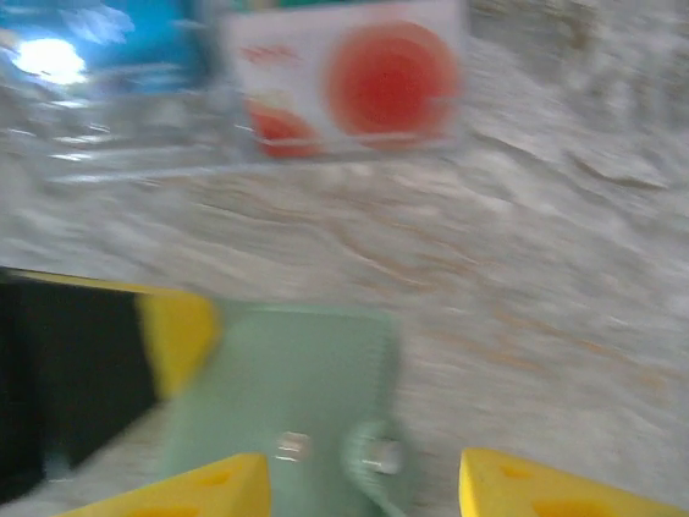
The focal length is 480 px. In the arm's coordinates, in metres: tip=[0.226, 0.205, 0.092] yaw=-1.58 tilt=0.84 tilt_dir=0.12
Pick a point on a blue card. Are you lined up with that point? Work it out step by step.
Blue card: at (91, 49)
Where the gripper would land, going straight down: (399, 480)
Error right in the picture ≈ -0.113 m
Error up in the picture ≈ 0.164 m
Picture right, in the arm's axes = (cos(yaw), sin(yaw)) = (cos(-1.58), sin(-1.58)) = (-0.009, -1.000)
Picture up, in the arm's axes = (-sin(yaw), cos(yaw)) = (1.000, -0.009)
Move = error right × picture right + error up × picture up = -0.113 × (-0.009, -1.000) + 0.164 × (1.000, -0.009) = (0.165, 0.112) m
Goal = tip + move = (0.226, 0.205) + (0.165, 0.112) = (0.391, 0.317) m
Distance to move = √(0.165² + 0.112²) = 0.199 m
Lined up (within 0.02 m)? 0.199 ≥ 0.02, so no
